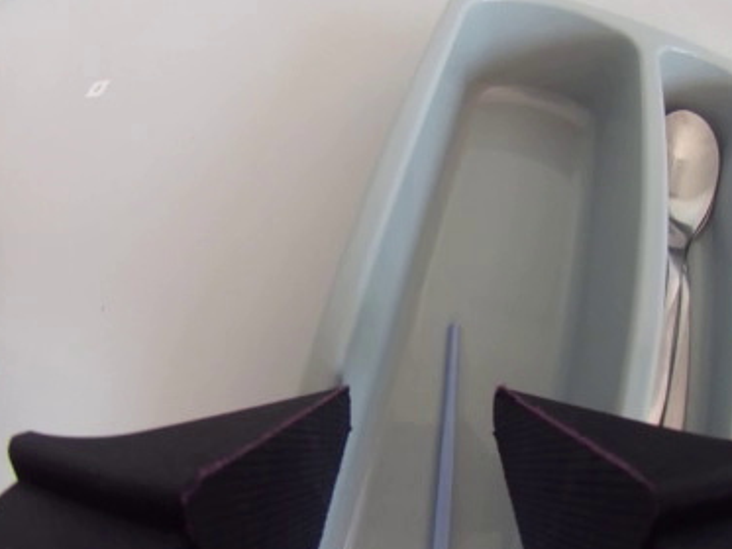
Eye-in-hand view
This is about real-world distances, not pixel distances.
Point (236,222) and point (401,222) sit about 9.0 centimeters from each other.
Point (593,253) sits 15.6 centimeters from the camera.
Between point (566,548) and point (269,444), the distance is 6.2 centimeters.
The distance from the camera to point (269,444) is 7.1 centimeters.
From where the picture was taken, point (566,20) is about 15.7 centimeters away.
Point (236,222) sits 19.8 centimeters from the camera.
